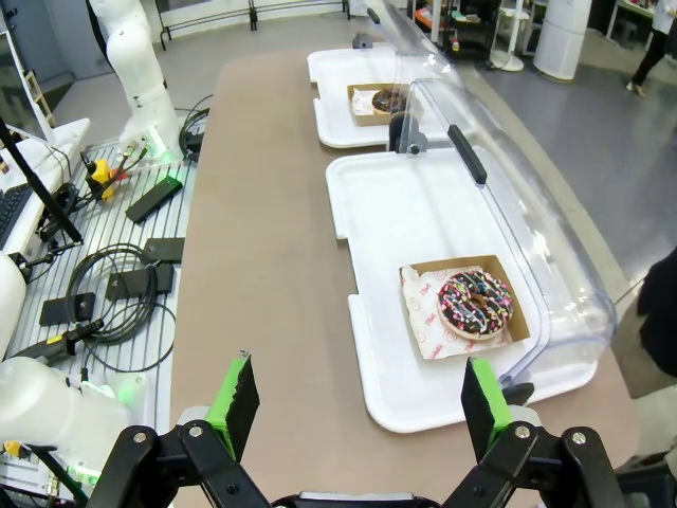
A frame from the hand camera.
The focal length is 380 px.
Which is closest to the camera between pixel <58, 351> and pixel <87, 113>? pixel <58, 351>
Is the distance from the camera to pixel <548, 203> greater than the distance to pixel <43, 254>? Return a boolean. false
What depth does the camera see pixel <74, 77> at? 3085 millimetres
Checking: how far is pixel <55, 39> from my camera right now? 2672 millimetres
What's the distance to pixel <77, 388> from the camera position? 432 millimetres
